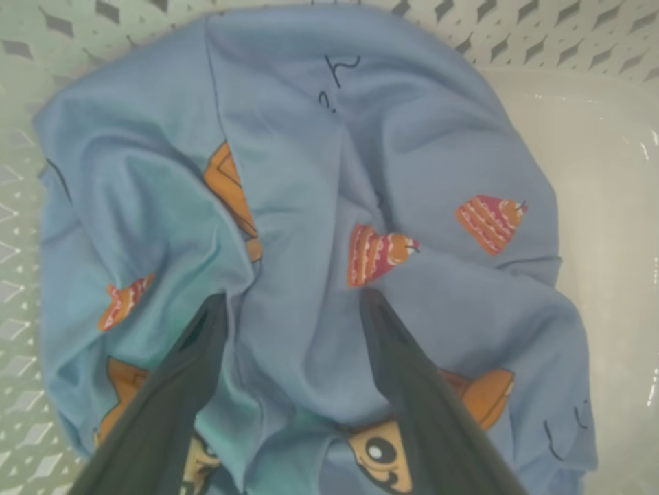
Operator: Estimate the distance from the camera to the surface at (275, 152).
A. 16.4 cm B. 8.8 cm C. 4.7 cm
Robot: B
Operator: Estimate the distance from the camera to the surface at (137, 417).
A. 11.9 cm B. 6.1 cm C. 3.1 cm
Robot: B
Operator: Estimate the distance from the camera to the surface at (59, 155).
A. 15.8 cm B. 27.6 cm C. 9.0 cm D. 48.3 cm
Robot: C
